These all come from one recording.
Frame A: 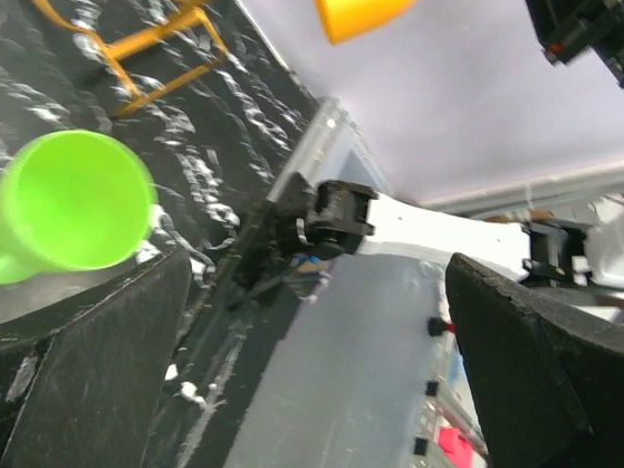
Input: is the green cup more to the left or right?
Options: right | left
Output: left
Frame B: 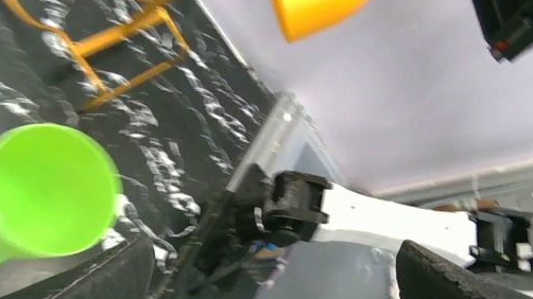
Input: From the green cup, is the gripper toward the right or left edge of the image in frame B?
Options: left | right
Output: right
